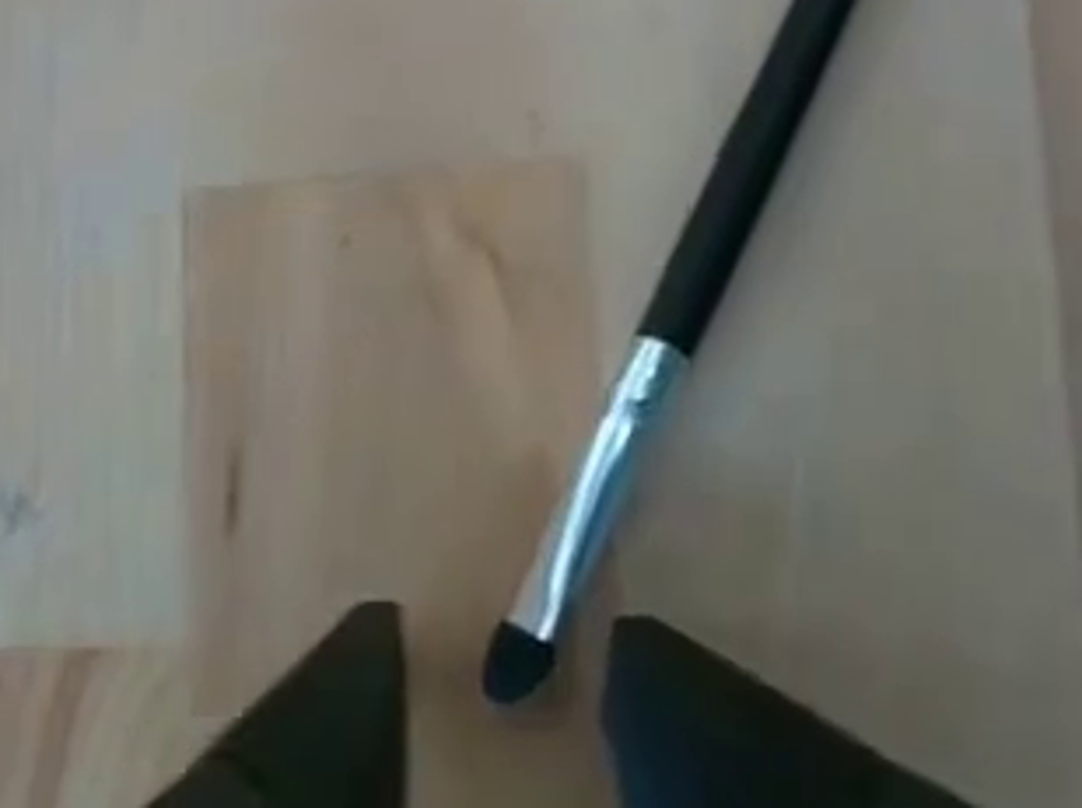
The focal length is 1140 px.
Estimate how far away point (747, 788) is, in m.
0.073
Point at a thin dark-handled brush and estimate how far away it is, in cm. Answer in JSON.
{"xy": [702, 264], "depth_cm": 9.6}
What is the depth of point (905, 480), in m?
0.093
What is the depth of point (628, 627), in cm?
9.7
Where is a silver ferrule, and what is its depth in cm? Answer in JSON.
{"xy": [576, 536], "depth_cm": 9.6}
